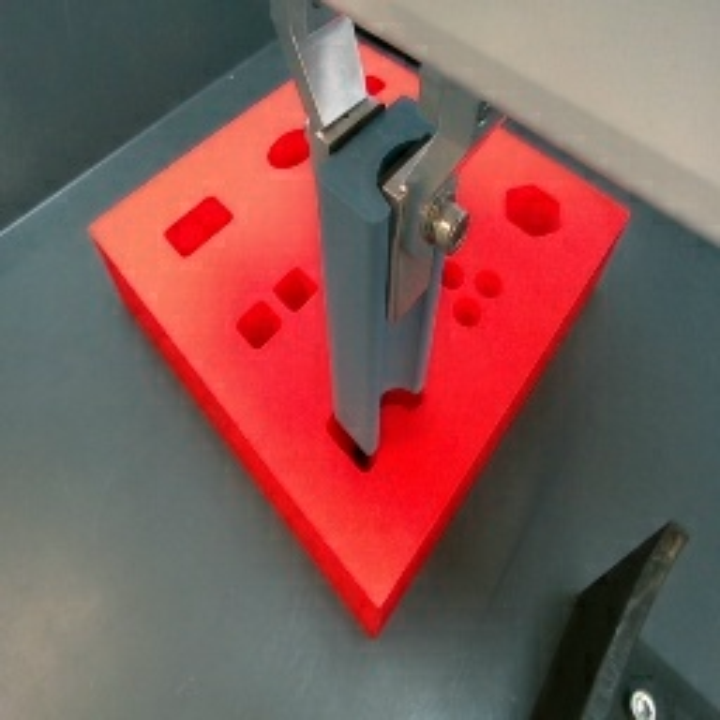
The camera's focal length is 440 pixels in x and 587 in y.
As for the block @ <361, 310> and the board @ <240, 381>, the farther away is the board.
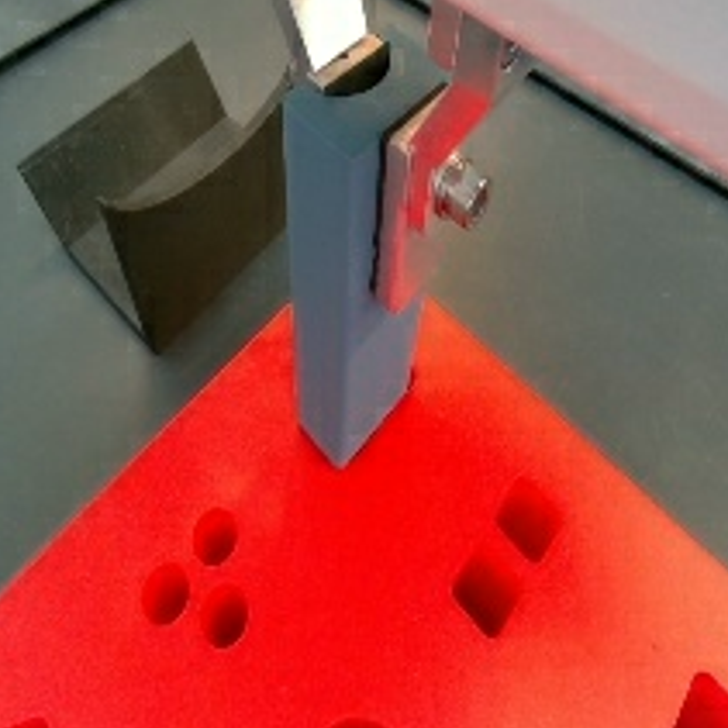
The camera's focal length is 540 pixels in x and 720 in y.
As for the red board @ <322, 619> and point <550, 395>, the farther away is point <550, 395>.
